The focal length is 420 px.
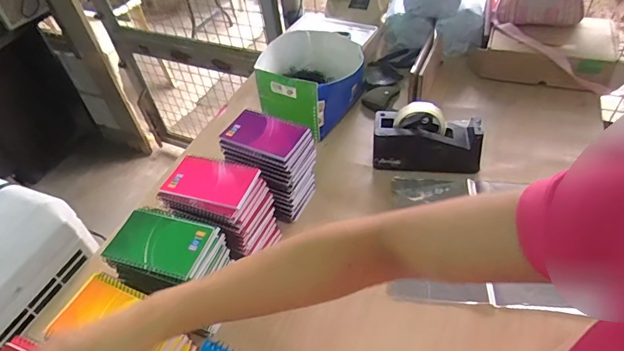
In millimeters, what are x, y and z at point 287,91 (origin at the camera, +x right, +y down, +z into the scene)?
(-53, -182, 901)

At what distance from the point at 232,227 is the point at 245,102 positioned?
50.5 cm

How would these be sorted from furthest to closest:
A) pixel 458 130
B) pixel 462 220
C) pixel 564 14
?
pixel 564 14
pixel 458 130
pixel 462 220

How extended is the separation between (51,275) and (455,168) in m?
0.766

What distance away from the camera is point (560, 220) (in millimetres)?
276

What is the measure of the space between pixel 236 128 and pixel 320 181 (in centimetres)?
20.2

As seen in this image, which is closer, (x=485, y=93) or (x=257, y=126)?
(x=257, y=126)

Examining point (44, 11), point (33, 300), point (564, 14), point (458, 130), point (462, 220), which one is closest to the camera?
point (462, 220)

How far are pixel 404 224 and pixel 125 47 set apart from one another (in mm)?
2160

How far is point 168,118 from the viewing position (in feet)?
8.167

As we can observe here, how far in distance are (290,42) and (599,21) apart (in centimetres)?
85.8

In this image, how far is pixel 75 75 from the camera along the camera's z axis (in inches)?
96.28

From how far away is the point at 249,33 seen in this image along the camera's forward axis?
1661 millimetres

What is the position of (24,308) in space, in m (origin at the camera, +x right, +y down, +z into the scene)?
(-0.455, 0.211, 0.664)

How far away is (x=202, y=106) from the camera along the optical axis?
223.6cm

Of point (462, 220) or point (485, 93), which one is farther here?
point (485, 93)

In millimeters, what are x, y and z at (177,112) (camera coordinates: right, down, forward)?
(-769, -362, 2394)

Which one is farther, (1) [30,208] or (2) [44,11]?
(2) [44,11]

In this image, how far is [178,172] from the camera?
2.183 feet

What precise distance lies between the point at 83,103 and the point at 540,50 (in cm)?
243.9

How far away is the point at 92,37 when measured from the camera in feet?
6.785

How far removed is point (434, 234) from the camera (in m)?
0.351

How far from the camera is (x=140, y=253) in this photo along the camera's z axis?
1.844ft
